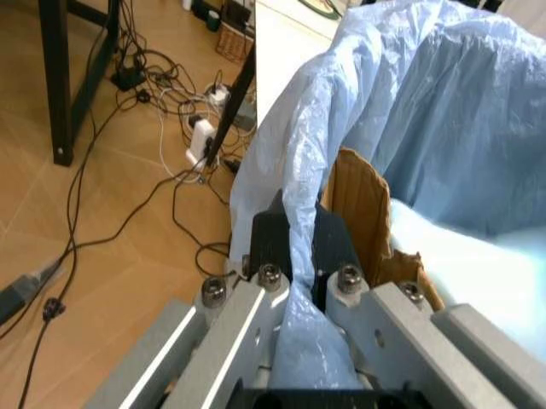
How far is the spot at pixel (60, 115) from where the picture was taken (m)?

0.95

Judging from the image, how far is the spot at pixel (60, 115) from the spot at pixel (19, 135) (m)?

0.27

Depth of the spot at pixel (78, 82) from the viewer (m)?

1.31

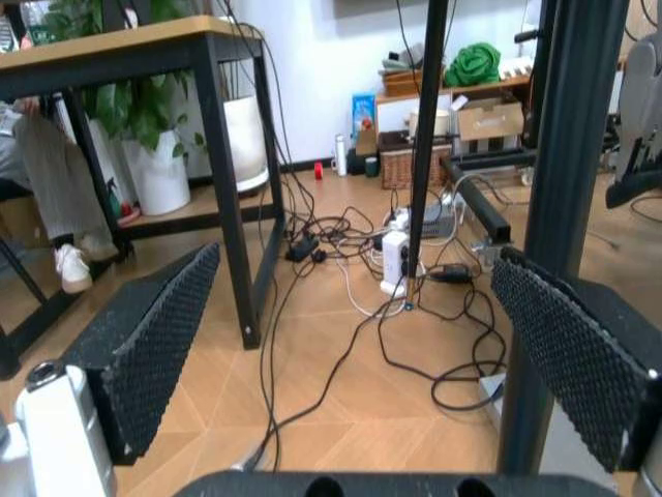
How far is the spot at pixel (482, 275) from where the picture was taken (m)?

1.28

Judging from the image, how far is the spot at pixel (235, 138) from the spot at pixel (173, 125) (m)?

0.44

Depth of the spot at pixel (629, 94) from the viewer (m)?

1.10

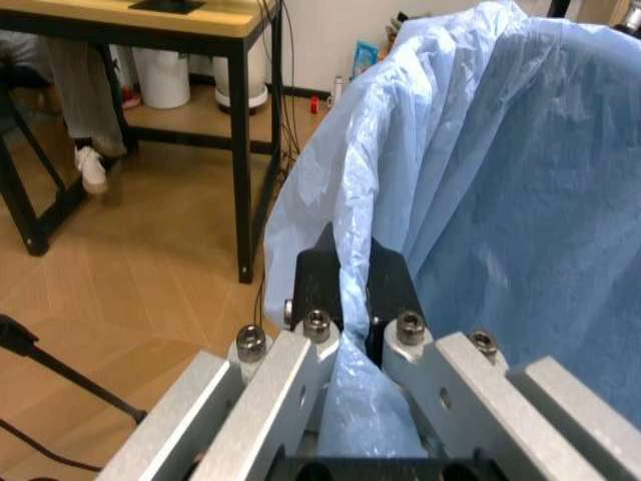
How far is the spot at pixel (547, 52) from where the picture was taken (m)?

0.16

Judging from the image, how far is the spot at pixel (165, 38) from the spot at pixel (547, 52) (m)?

1.04

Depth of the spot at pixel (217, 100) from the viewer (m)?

2.39

